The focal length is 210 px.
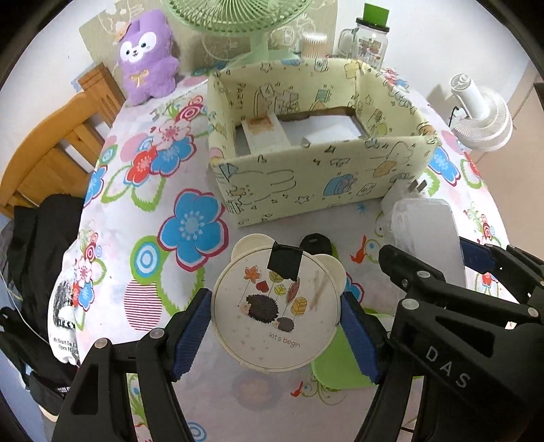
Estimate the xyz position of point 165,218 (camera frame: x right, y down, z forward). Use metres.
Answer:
(-0.129, -0.023, 0.224)

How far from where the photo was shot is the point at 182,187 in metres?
0.24

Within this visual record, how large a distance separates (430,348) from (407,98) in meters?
0.23

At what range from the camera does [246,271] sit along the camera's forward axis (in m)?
0.12

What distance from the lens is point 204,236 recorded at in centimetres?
21.4

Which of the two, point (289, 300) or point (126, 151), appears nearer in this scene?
point (289, 300)

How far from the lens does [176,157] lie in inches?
10.10

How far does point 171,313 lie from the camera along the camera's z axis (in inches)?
7.34

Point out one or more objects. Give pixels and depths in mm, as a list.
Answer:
- round hedgehog-print case (276,308): 112 mm

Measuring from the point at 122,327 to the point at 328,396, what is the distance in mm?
235

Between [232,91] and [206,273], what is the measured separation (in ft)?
0.68

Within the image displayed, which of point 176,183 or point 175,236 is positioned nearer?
point 175,236

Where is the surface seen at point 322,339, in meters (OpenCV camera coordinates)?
(0.028, 0.059, 0.108)

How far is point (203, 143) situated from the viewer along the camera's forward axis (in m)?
0.26

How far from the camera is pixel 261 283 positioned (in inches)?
4.58

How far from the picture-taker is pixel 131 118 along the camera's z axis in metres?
0.31

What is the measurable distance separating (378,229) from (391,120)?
0.422 feet

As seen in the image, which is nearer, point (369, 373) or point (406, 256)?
point (369, 373)
